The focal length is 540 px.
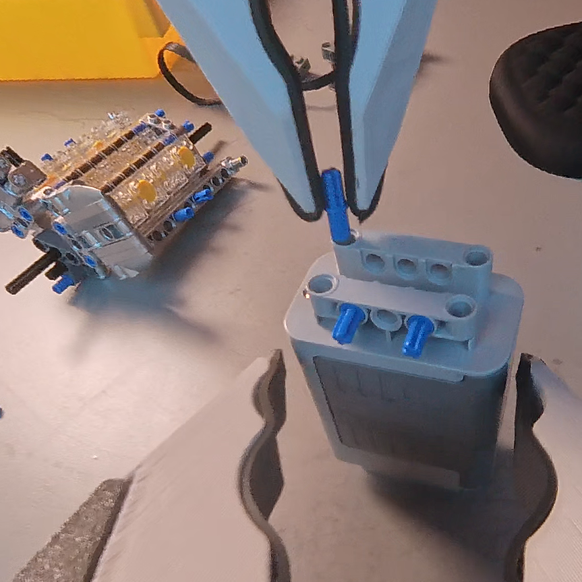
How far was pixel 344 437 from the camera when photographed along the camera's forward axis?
0.160 meters

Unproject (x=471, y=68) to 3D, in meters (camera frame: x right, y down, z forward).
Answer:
(0.115, -0.132, 0.361)

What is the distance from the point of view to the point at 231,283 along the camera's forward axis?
269 millimetres

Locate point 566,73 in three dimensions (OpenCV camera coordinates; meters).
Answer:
(0.150, -0.114, 0.303)

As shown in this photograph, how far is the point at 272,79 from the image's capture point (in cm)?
11.5

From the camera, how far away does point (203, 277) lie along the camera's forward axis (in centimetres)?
27.6

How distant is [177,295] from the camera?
27.1 centimetres

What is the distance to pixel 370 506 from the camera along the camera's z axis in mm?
174

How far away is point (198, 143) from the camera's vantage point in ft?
1.177

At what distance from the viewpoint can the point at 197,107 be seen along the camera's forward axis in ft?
1.276

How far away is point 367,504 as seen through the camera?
0.573ft

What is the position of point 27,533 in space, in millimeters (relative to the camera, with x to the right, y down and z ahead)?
(-91, 88, 199)
